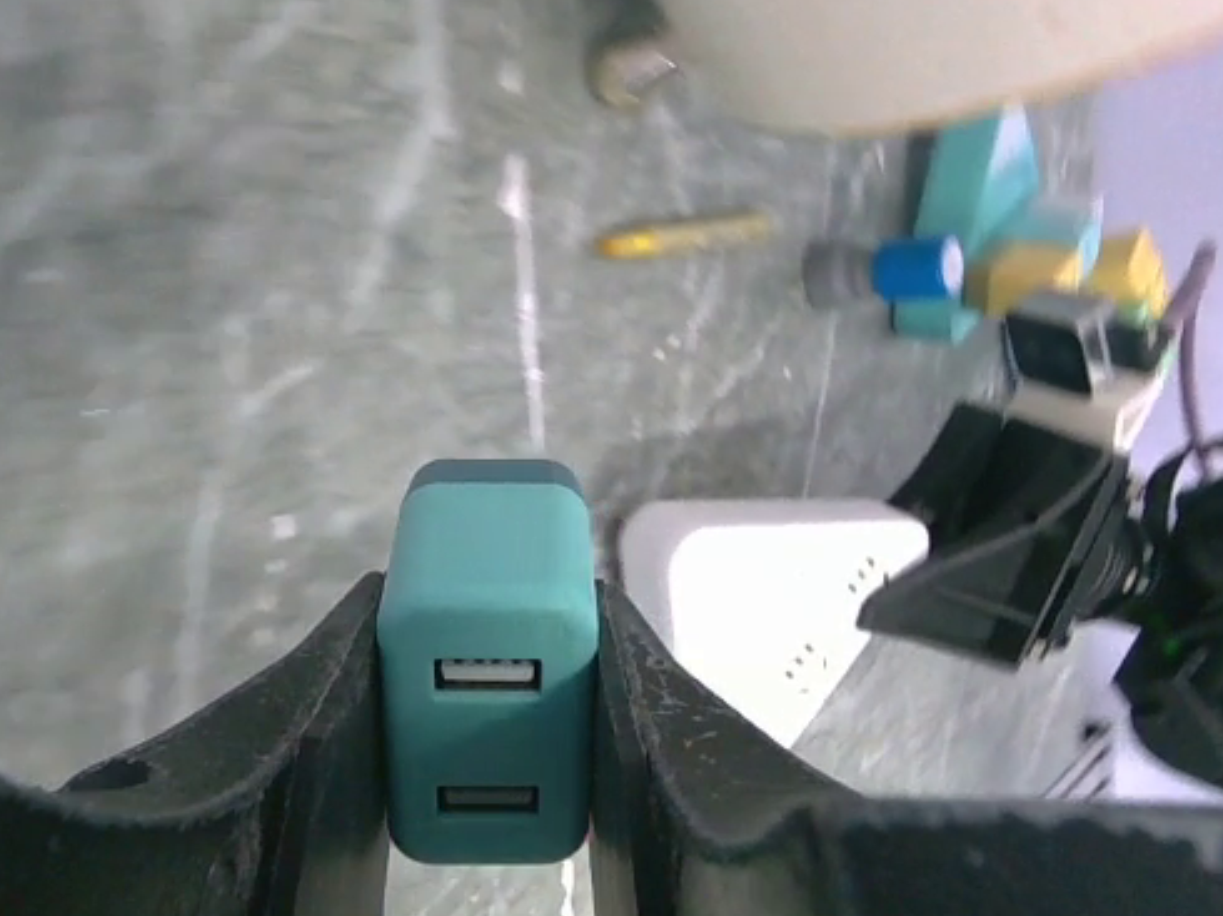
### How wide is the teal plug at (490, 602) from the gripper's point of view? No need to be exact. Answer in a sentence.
The teal plug at (490, 602) is roughly 24 mm across.

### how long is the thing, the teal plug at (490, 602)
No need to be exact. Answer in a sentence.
Based on the photo, the length of the teal plug at (490, 602) is estimated at 55 mm.

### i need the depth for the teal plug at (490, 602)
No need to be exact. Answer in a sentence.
The distance from the camera to the teal plug at (490, 602) comes out to 111 mm.

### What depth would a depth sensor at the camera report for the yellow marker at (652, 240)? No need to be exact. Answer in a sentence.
The estimated depth of the yellow marker at (652, 240) from the camera is 362 mm.

